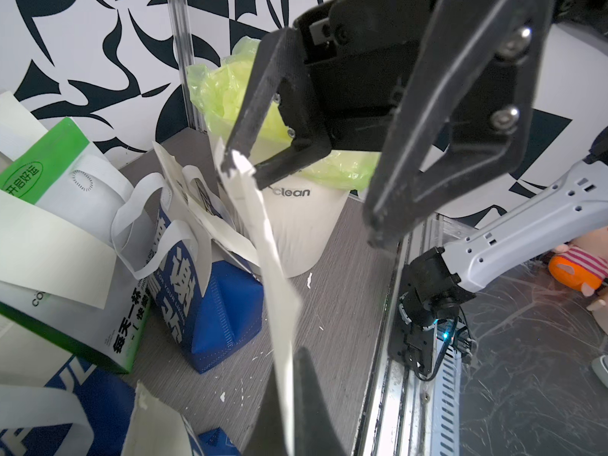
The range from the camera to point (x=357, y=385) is 42.2 cm.
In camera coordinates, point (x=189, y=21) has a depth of 64.7 cm.
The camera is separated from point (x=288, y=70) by 12.3 cm.
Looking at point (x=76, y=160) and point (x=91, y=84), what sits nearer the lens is point (x=76, y=160).
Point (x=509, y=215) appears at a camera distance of 35.9 cm.
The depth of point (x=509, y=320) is 54.2 cm.
